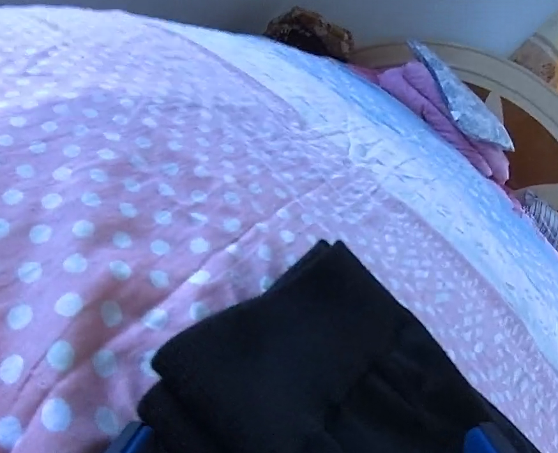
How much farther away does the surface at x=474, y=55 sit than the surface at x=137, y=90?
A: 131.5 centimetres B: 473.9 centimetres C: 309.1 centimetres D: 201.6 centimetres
A
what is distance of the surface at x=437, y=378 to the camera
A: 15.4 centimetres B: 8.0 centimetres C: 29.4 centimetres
A
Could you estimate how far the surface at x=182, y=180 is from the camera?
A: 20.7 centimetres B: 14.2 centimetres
A
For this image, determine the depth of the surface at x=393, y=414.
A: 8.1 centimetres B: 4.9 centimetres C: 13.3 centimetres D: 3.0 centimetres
C
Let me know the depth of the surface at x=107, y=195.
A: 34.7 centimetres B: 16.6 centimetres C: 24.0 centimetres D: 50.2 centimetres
B
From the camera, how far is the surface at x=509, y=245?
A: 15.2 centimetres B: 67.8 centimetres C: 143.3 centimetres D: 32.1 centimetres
B
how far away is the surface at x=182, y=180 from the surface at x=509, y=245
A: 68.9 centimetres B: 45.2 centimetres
A
